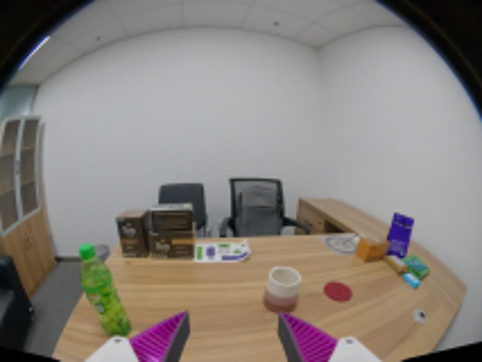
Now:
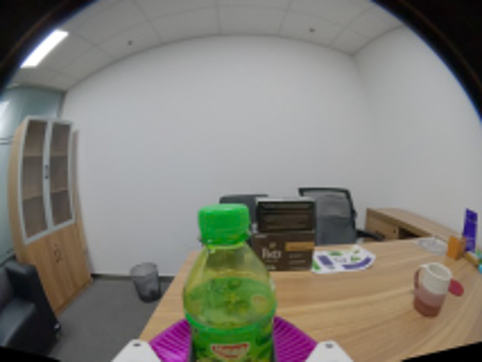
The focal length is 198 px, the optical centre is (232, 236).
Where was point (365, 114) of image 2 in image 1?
[316, 107]
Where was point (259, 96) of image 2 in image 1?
[206, 89]
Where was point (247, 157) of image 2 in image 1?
[189, 147]
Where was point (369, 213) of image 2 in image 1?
[301, 203]
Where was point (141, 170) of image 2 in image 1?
[96, 160]
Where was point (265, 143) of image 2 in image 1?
[207, 135]
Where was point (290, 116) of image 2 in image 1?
[234, 109]
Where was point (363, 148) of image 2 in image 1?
[307, 140]
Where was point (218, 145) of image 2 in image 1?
[163, 137]
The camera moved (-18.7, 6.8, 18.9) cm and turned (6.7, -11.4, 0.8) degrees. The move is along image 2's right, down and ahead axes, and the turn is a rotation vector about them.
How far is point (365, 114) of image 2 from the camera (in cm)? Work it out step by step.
In image 1: (316, 107)
Lens distortion: too large to triangulate
Estimated depth ≈ 134.5 cm
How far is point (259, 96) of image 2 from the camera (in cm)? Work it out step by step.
In image 1: (206, 89)
Lens distortion: too large to triangulate
Estimated depth ≈ 139.6 cm
